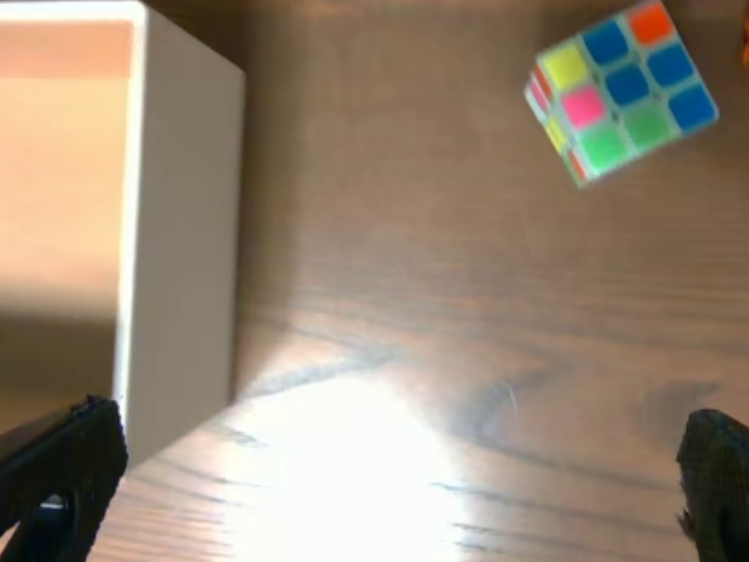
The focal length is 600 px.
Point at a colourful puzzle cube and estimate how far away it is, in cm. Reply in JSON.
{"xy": [615, 92], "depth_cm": 24.2}
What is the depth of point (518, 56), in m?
0.303
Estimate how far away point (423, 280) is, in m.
0.308
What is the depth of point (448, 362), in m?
0.306
